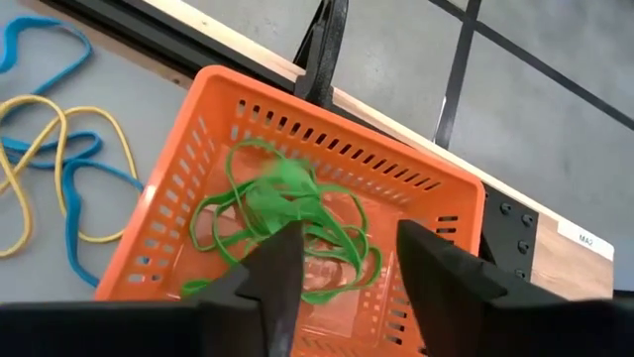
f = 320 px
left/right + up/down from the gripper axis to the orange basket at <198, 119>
left by 6.4 cm, up by 3.1 cm

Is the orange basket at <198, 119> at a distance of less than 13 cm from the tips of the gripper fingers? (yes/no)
yes

